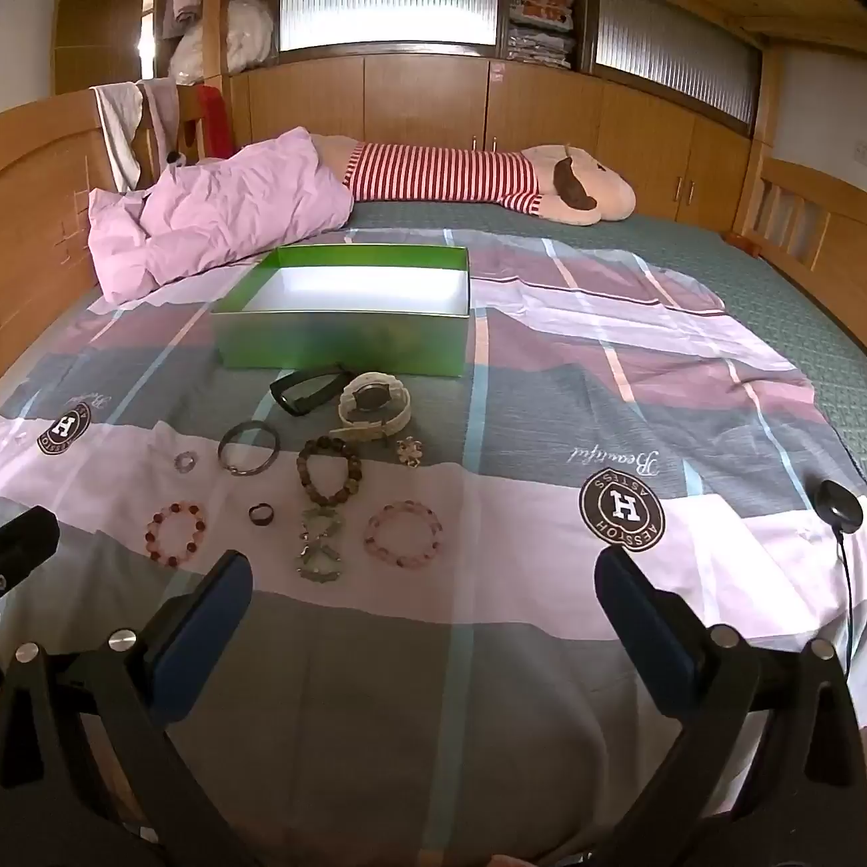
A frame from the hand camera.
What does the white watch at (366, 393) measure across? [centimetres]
6.7 cm
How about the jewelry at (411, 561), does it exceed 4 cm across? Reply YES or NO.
YES
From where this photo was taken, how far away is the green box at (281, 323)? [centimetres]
38.2 cm
